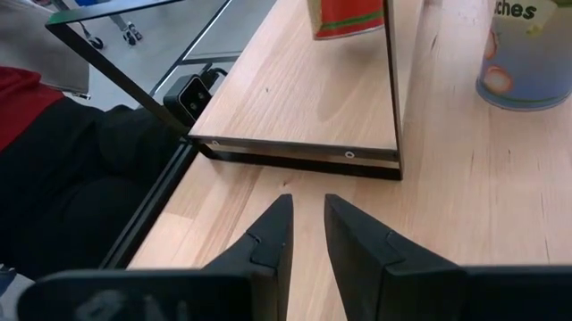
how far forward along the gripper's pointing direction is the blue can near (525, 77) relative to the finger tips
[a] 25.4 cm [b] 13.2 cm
b

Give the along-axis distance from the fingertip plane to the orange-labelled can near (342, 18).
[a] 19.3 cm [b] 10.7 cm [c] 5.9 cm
a

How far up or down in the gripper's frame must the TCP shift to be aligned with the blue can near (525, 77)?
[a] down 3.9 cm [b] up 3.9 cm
b

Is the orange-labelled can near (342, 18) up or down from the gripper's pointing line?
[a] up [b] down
a

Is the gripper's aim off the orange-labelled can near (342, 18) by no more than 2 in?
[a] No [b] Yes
a

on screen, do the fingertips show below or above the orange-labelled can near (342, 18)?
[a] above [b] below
b

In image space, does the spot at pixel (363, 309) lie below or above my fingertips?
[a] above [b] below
b

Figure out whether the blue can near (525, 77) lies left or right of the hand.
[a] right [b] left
a

